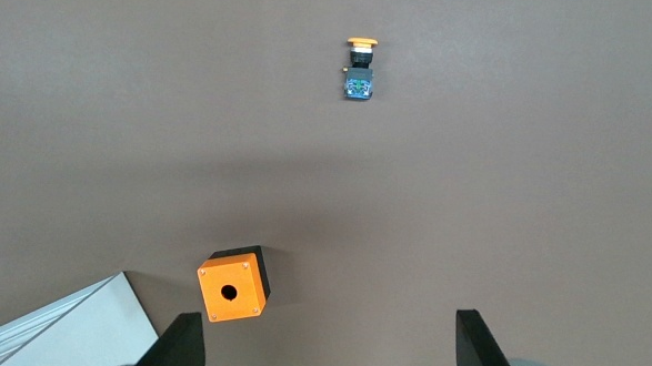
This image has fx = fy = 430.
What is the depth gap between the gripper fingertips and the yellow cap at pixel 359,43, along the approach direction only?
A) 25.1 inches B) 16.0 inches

B

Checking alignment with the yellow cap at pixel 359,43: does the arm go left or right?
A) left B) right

B

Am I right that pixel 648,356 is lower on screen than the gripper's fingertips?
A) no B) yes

B

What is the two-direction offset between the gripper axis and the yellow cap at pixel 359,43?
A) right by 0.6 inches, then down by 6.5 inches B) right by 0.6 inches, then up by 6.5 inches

B

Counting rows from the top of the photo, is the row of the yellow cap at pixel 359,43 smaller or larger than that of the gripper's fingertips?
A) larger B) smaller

B

